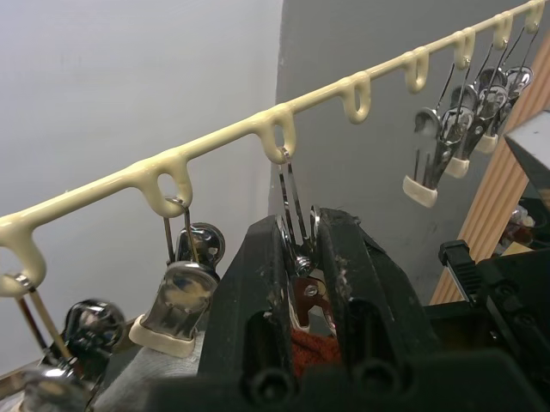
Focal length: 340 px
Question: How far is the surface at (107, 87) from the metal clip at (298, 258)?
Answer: roughly 77.5 centimeters

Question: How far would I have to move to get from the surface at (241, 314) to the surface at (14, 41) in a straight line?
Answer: roughly 77.1 centimeters

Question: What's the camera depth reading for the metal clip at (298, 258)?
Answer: roughly 10.1 centimeters

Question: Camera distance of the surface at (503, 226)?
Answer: roughly 41.0 centimeters

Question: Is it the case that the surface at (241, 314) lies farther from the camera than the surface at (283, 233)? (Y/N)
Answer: N

